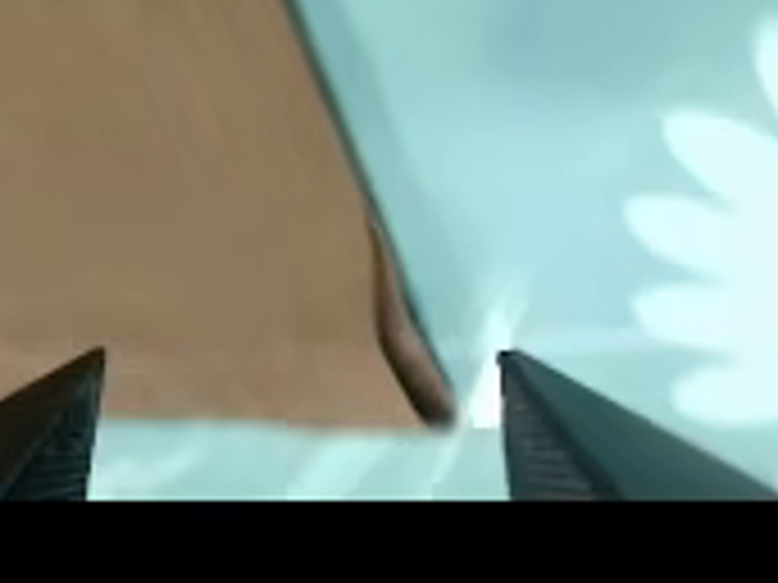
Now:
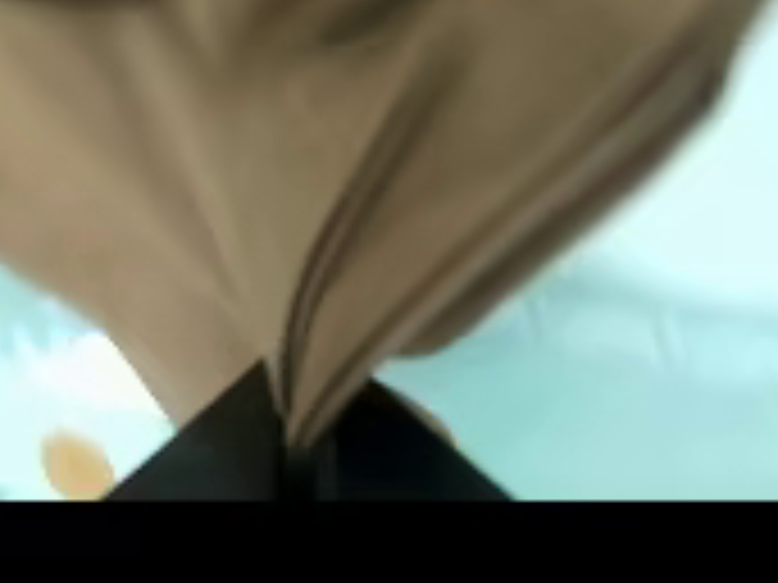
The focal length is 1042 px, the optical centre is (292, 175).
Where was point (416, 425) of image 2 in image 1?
on the gripper
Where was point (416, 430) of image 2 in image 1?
on the gripper
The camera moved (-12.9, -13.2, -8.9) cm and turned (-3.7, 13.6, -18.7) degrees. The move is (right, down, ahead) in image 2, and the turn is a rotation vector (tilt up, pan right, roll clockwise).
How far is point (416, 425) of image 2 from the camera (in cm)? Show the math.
In image 1: it moves with the camera, so can't triangulate
Estimated depth: about 15.8 cm
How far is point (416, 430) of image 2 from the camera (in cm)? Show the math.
In image 1: it moves with the camera, so can't triangulate
Estimated depth: about 15.6 cm
